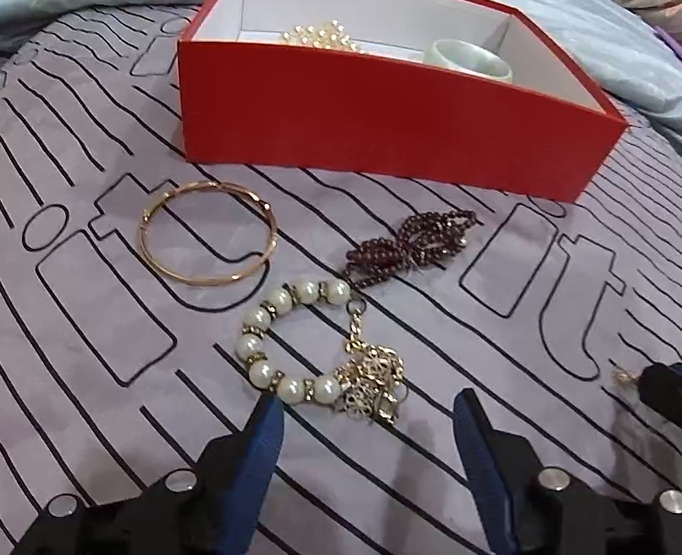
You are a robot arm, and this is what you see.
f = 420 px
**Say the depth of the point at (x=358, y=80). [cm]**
It's about 16.8 centimeters away.

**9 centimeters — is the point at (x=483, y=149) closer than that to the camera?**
No

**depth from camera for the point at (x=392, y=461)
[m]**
The camera is 0.135 meters from the point at (x=392, y=461).

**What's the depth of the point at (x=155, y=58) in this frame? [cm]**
26.0 centimeters or so.

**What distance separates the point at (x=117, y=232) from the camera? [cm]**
It's roughly 16.9 centimeters from the lens.

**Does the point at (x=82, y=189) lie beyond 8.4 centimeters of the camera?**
Yes

